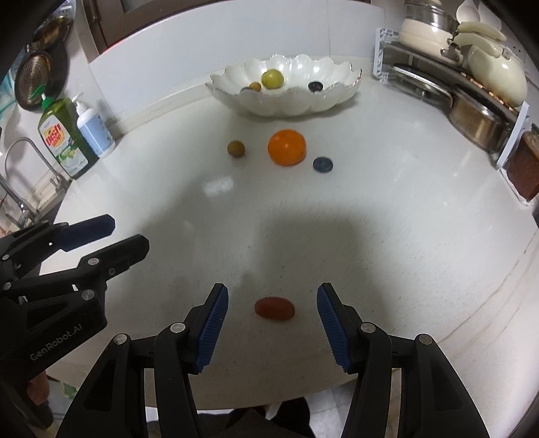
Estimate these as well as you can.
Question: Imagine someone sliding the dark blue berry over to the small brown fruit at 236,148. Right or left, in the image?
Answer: left

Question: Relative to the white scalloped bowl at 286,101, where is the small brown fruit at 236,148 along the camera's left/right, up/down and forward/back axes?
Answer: left by 2.6 inches, down by 2.8 inches, forward by 0.2 inches

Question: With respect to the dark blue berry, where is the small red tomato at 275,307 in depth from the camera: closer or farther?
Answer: closer

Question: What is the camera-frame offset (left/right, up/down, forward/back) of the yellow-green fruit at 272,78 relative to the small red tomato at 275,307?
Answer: left by 0.1 inches, up by 14.6 inches, forward by 7.8 inches

